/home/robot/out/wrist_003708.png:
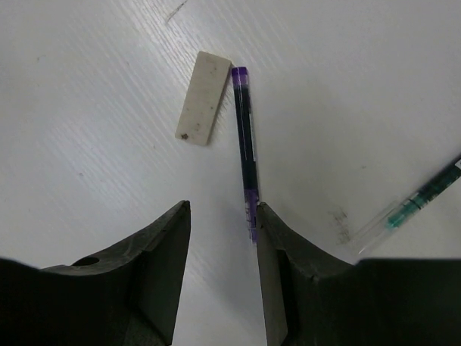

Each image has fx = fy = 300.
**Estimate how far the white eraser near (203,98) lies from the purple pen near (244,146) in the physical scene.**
Around 3.9 cm.

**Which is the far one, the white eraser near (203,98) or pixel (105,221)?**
Pixel (105,221).

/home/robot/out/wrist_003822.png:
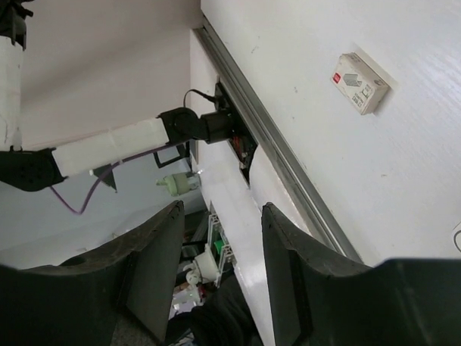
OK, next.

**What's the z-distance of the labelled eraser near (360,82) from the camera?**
Around 26.5 cm.

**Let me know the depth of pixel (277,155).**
Around 49.6 cm.

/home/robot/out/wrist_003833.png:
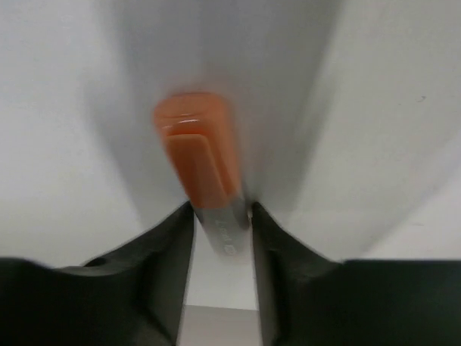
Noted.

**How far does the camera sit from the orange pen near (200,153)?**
Around 9.5 cm.

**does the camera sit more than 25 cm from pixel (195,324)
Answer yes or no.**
Yes.

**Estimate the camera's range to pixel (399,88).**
Around 8.8 cm.

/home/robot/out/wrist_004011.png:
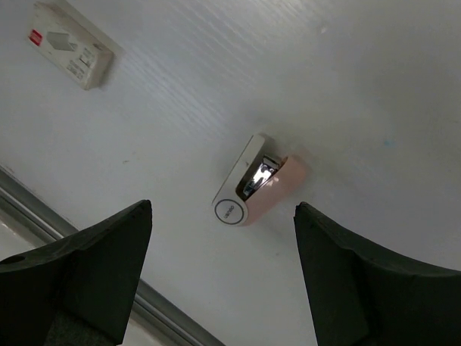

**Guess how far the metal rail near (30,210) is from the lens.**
Around 31.8 cm.

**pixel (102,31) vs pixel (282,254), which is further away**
Pixel (282,254).

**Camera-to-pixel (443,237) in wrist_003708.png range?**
Around 19.8 cm.

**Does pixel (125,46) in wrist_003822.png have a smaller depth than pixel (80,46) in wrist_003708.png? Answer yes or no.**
No.

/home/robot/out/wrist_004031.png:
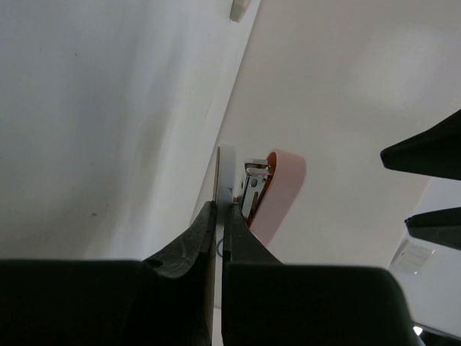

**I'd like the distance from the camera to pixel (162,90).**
Around 16.7 cm.

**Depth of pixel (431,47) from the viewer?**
Around 59.3 cm.

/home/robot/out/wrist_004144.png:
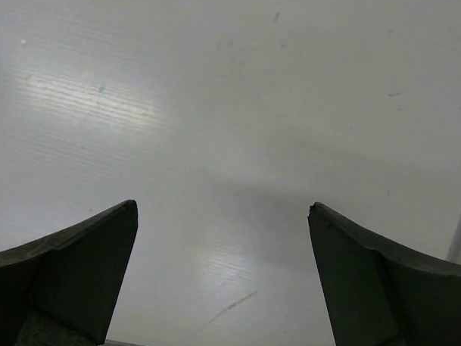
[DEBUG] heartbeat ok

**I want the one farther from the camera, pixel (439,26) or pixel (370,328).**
Pixel (439,26).

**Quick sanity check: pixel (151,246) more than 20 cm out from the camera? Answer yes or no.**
Yes.

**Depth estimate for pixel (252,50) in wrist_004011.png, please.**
Around 18.0 cm.

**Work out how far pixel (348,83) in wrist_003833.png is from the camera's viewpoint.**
Around 8.8 cm.

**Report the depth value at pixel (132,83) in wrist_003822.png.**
Around 80.4 cm.

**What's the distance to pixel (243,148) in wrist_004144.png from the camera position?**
Around 30.3 cm.

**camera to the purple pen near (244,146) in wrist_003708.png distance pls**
Around 18.7 cm.

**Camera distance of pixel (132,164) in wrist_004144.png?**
Around 29.6 cm.

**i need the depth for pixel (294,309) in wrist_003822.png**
Around 6.9 cm.

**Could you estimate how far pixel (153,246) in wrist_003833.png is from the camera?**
Around 8.9 cm.

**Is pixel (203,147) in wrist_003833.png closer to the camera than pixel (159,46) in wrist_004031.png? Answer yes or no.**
Yes.

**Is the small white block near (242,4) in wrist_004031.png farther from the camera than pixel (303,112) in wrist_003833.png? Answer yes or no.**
Yes.

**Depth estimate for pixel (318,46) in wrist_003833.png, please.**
Around 7.9 cm.

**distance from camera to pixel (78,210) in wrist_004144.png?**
Around 29.8 cm.

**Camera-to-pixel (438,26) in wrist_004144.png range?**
Around 30.3 cm.

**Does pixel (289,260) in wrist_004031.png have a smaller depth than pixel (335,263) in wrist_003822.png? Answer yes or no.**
No.

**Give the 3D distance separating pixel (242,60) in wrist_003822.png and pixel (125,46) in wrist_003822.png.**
Around 35.3 cm.

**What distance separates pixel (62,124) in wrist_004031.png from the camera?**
Around 8.5 cm.

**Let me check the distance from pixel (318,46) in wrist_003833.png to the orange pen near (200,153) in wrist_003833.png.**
Around 4.6 cm.

